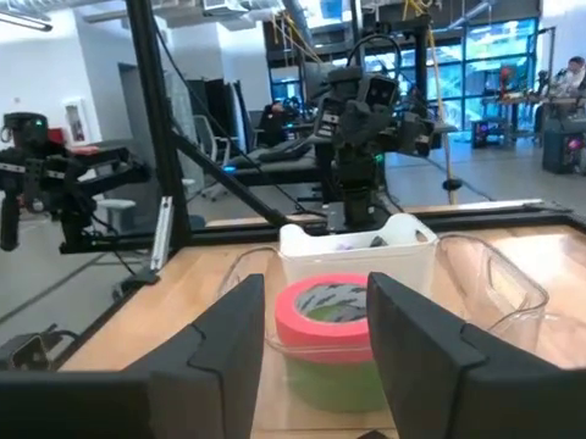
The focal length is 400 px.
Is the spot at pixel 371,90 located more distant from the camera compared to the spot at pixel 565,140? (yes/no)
no

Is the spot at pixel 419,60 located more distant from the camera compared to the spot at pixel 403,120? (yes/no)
yes

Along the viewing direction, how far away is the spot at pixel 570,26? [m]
roughly 4.47 meters

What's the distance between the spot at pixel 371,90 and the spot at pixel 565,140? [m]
roughly 4.92 meters

